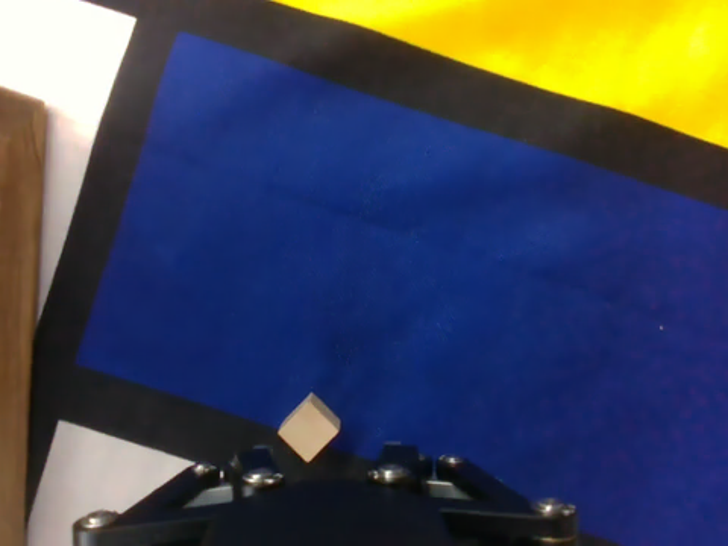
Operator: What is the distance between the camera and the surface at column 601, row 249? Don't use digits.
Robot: thirty-two centimetres
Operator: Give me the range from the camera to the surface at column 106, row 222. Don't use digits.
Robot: thirty-one centimetres
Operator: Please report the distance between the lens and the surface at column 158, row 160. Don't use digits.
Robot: thirty-one centimetres
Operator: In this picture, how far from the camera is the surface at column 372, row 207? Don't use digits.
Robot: thirty-one centimetres
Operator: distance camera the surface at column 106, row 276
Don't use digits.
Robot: thirty-one centimetres
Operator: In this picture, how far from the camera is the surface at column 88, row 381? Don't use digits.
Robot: thirty-one centimetres
